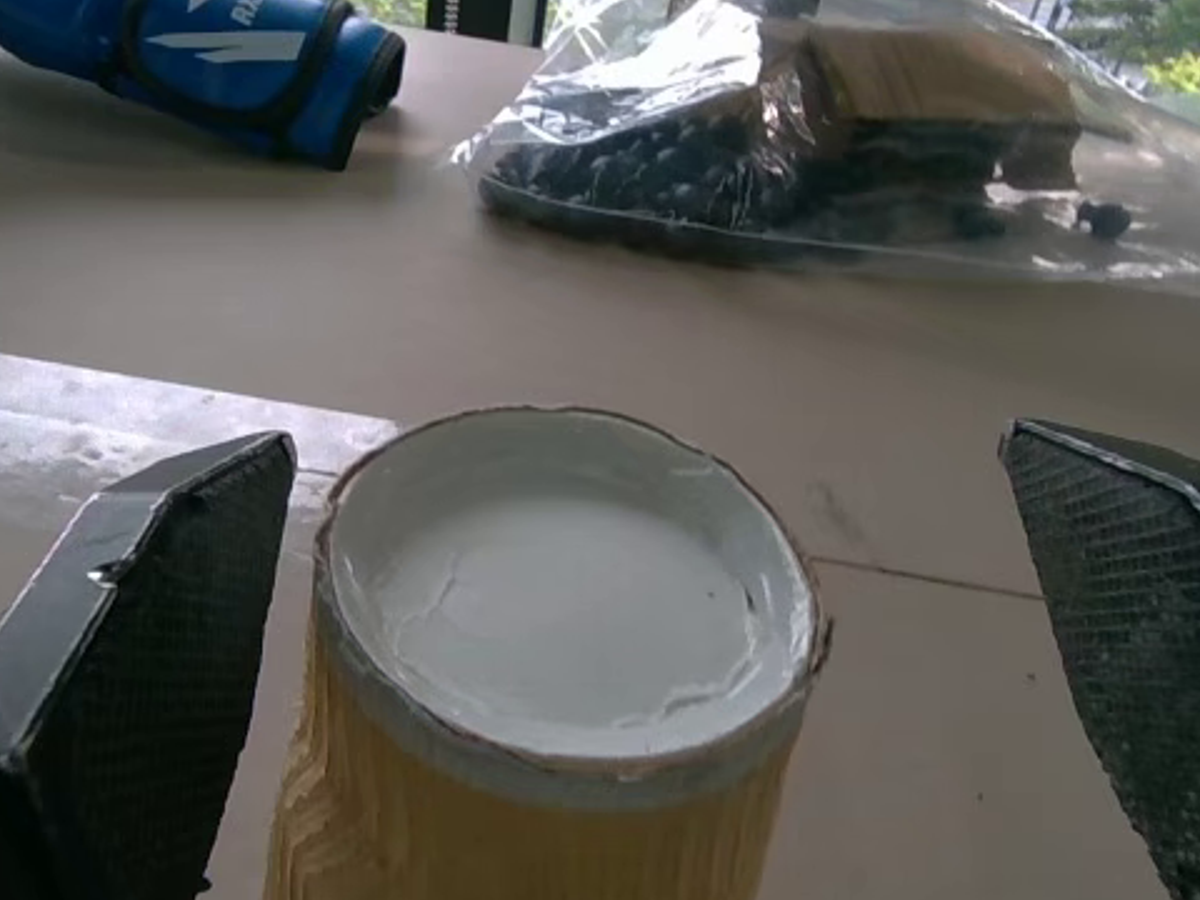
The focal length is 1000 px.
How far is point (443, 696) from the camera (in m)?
0.072
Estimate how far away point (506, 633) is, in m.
0.079
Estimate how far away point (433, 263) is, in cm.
31.5
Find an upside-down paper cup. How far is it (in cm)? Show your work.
Position in the image: (551, 688)
Edges: (305, 661), (795, 744)
Span in pixels = √((795 - 305)² + (744 - 661)²) = 497 px
Physical span ≈ 4.1 cm
Distance from the camera = focal length × physical span / span in pixels = 1000 × 4.1 / 497 = 8.2 cm
